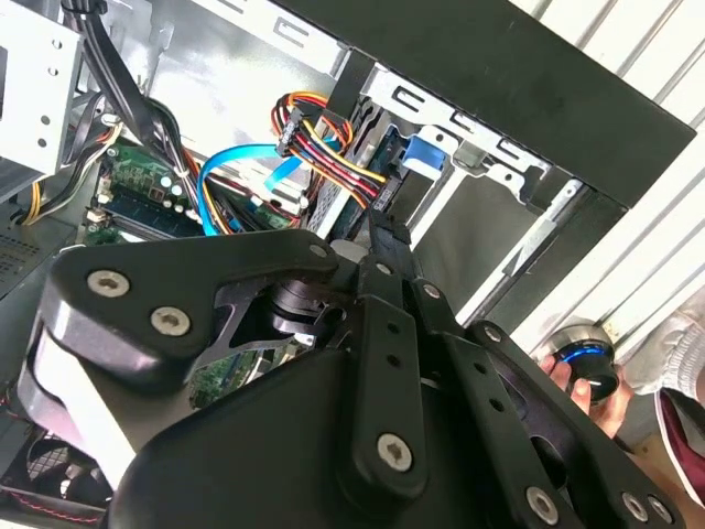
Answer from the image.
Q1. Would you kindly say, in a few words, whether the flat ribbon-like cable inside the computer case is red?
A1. No, it's blue.

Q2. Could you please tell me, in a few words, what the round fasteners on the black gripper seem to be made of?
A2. Silvery metal

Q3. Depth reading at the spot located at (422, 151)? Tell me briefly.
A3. Roughly 184 millimeters from the viewpoint.

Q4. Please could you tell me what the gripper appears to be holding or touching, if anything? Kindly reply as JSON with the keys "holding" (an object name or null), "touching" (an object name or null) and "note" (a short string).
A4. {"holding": null, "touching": null, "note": "No object is clearly seen in the gripper's grasp; its fingertips are over the open computer case, and any contact with the parts there can't be confirmed."}

